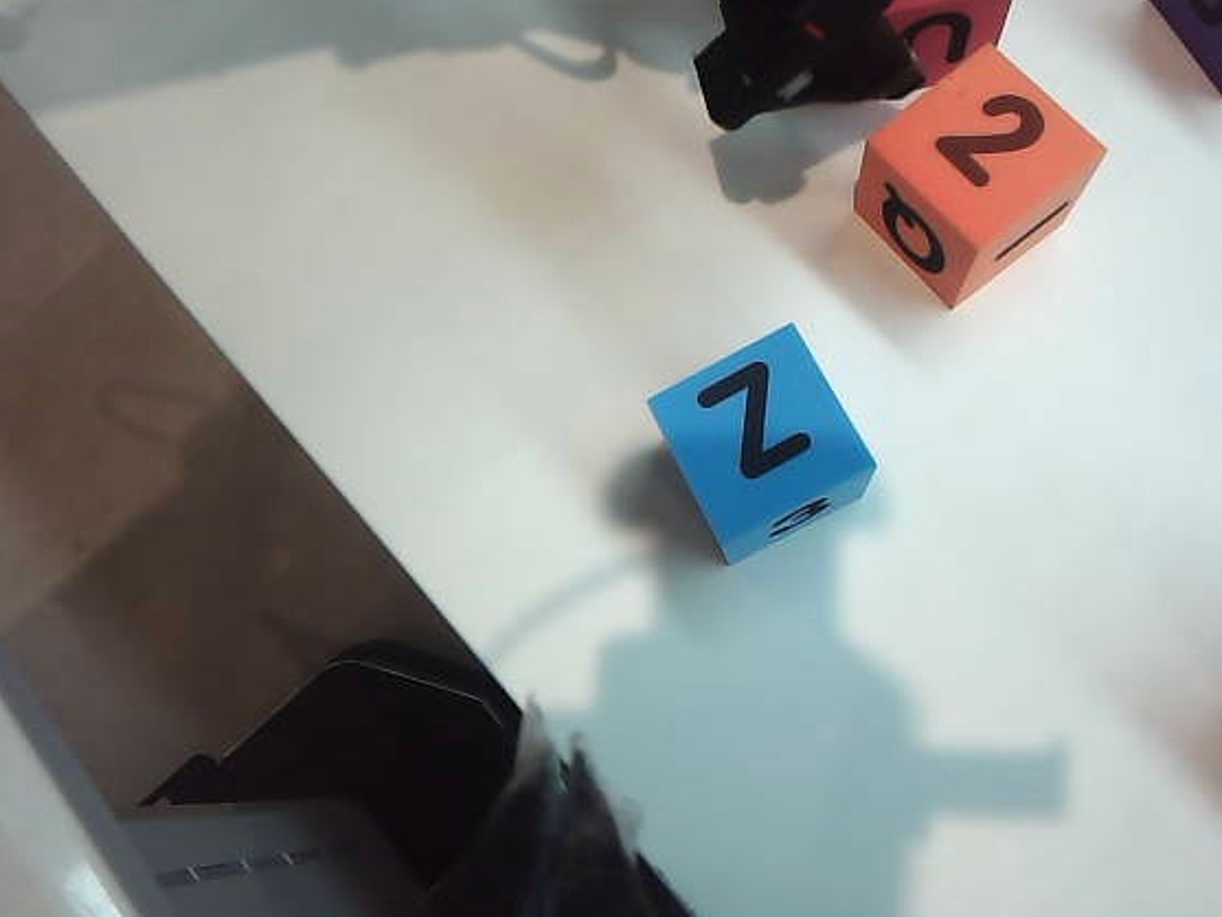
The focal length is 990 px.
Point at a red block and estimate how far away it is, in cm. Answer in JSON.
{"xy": [951, 12], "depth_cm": 32.3}
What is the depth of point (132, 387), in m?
1.186
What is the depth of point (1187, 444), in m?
0.322
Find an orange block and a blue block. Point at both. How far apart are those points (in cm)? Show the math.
Orange block: at (983, 165), depth ≈ 30.2 cm
Blue block: at (768, 450), depth ≈ 28.7 cm
Offset across the image ≈ 10.8 cm
Depth offset = 30.2 - 28.7 = 1.5 cm
Total distance = sqrt(offset across the image^2 + depth offset^2) = sqrt(10.8^2 + 1.5^2) = 10.9 cm
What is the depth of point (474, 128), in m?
0.385
